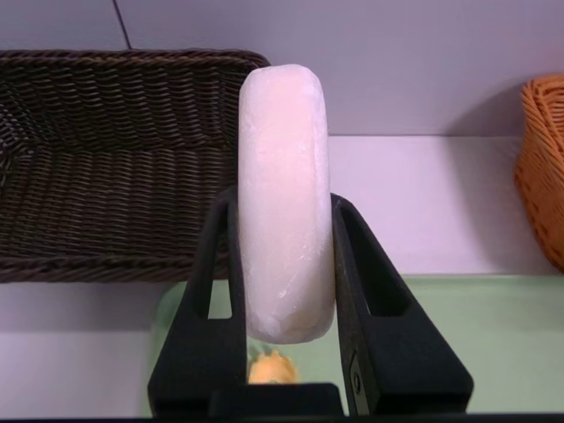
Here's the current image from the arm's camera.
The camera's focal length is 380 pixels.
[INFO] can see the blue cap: no
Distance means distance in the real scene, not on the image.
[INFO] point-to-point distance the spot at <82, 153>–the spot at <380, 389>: 38.4 centimeters
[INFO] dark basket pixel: <106, 202>
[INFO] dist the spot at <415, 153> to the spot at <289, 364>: 26.3 centimeters
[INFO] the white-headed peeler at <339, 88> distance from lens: no white-headed peeler in view
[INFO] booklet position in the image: booklet not found
